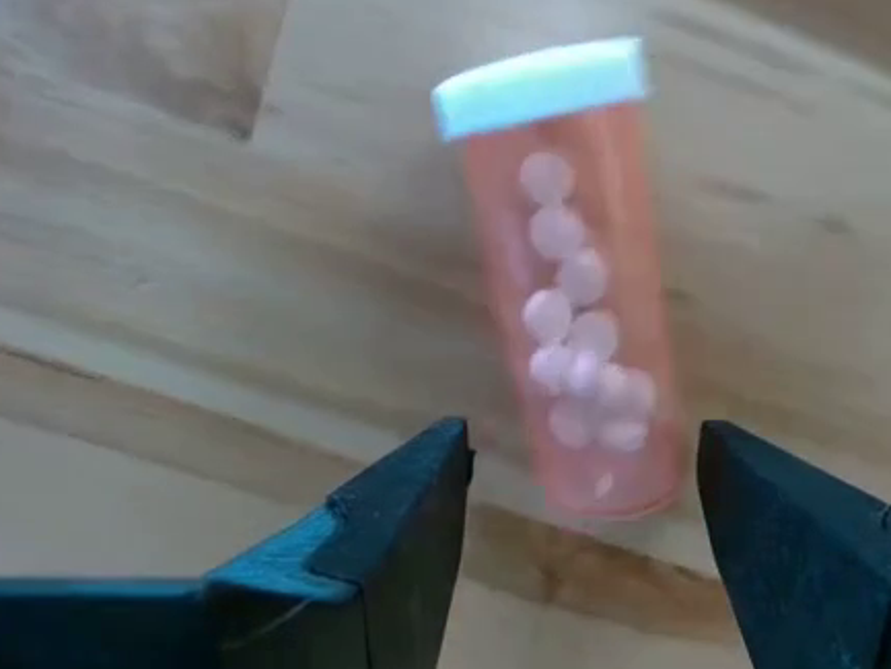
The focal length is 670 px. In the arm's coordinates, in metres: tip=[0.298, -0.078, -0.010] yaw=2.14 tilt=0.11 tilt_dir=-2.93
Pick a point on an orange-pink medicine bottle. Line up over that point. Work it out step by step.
Orange-pink medicine bottle: at (560, 287)
Going straight down, the gripper lands at: (594, 451)
Gap right in the picture ≈ -0.006 m
Gap up in the picture ≈ 0.028 m
Picture right, in the arm's axes = (cos(yaw), sin(yaw)) = (cos(2.14), sin(2.14)) = (-0.539, 0.842)
Picture up, in the arm's axes = (-sin(yaw), cos(yaw)) = (-0.842, -0.539)
Move = gap right · picture right + gap up · picture up = -0.006 · (-0.539, 0.842) + 0.028 · (-0.842, -0.539) = (-0.020, -0.020) m
Goal = tip + move = (0.298, -0.078) + (-0.020, -0.020) = (0.278, -0.098) m
Distance to move = √((-0.020)² + (-0.020)²) = 0.028 m
Lined up before moving (within 0.02 m)? 0.028 ≥ 0.02, so no
